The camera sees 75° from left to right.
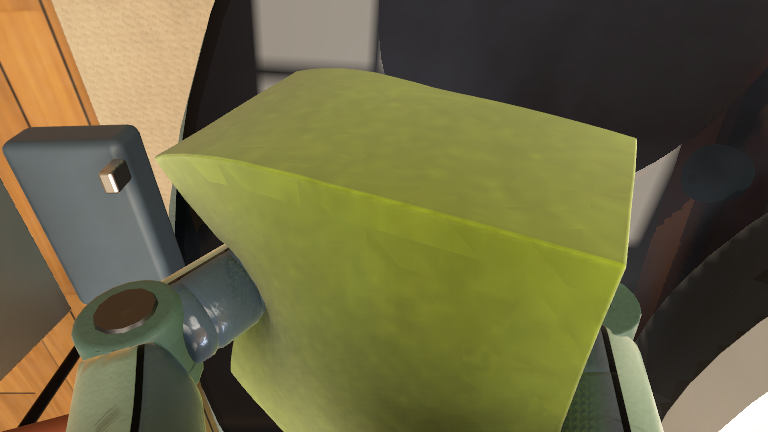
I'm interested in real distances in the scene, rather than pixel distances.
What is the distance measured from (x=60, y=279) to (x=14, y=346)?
1.306m

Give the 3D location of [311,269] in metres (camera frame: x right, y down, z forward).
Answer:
(-0.007, 0.005, 0.051)

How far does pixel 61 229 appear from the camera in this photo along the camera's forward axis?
0.298 metres

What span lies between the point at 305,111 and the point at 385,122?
0.034 ft

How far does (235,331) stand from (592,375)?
4.5 centimetres

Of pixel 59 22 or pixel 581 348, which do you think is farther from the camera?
pixel 59 22

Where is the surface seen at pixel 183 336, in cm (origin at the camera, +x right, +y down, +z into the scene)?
(-2.5, 1.5, 6.4)

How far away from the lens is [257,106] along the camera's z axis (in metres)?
0.065

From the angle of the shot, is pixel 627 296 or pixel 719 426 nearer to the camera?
pixel 627 296

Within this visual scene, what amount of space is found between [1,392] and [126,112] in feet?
4.123

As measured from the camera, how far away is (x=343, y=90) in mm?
63

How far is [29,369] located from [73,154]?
69.04 inches

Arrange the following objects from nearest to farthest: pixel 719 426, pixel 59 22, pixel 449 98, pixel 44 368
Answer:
pixel 449 98 < pixel 719 426 < pixel 59 22 < pixel 44 368

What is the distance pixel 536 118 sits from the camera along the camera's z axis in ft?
0.186

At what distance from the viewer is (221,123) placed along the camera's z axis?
6.5 centimetres

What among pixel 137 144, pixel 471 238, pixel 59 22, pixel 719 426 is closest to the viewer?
pixel 471 238

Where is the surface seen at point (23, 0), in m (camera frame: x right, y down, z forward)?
(-0.702, -0.420, 0.982)

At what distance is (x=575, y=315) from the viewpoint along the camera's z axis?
0.129 ft

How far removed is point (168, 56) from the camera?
3.344 feet

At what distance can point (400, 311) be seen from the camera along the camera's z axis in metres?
0.047

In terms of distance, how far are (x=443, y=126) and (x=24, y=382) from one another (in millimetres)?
2082

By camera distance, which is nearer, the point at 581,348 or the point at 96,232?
the point at 581,348

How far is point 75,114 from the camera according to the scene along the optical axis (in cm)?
111.5
